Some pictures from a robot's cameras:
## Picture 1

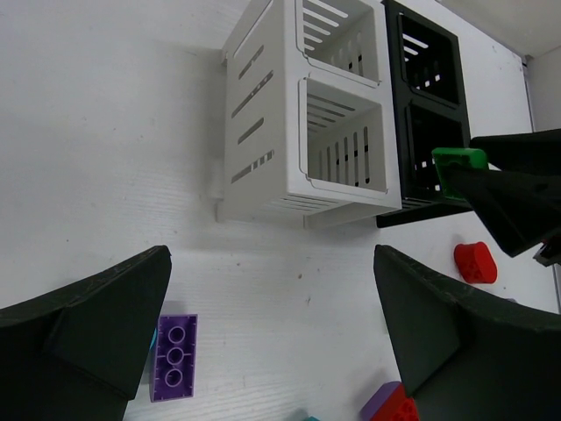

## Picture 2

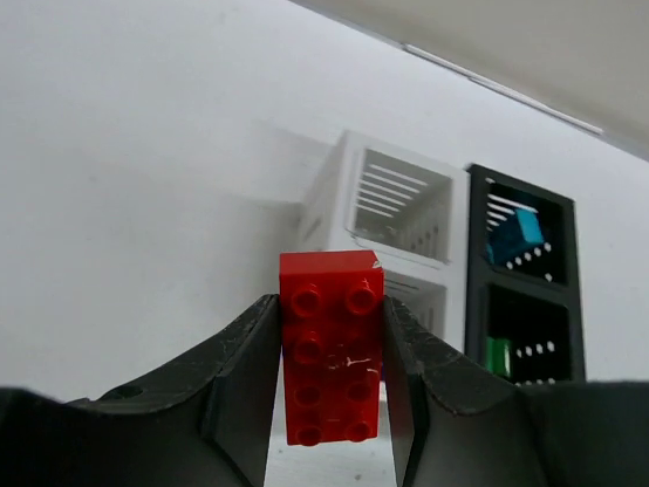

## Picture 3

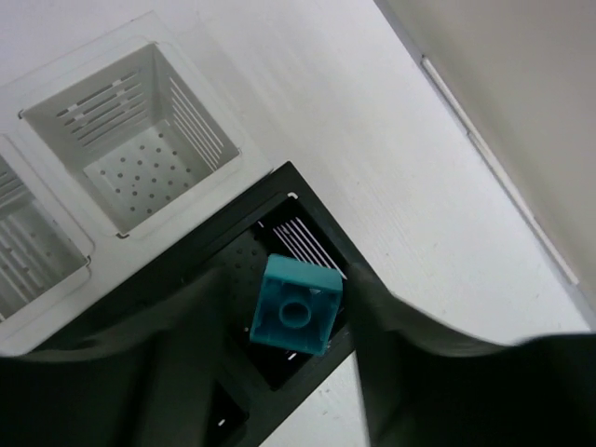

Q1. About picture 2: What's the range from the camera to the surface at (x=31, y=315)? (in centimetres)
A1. Approx. 35.2 cm.

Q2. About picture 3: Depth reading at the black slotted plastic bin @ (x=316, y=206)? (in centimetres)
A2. Approx. 20.8 cm.

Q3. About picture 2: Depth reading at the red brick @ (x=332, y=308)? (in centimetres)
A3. Approx. 13.9 cm.

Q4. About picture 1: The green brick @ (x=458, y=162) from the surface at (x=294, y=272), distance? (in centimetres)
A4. Approx. 18.7 cm.

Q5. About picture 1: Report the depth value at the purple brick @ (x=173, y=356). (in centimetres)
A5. Approx. 27.3 cm.

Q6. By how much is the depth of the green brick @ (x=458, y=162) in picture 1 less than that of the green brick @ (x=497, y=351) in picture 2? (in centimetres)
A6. 12.3 cm.

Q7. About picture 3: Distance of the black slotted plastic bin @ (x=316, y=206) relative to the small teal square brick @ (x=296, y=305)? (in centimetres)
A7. Approx. 7.6 cm.

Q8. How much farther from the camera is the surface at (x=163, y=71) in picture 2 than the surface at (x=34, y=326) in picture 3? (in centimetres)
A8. 29.9 cm.

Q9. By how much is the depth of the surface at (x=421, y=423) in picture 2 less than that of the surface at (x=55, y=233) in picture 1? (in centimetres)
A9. 19.4 cm.

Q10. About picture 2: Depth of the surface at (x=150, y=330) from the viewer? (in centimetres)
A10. Approx. 37.3 cm.

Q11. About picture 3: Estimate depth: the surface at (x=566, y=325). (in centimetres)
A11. Approx. 42.2 cm.

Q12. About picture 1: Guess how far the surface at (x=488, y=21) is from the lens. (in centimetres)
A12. Approx. 68.5 cm.

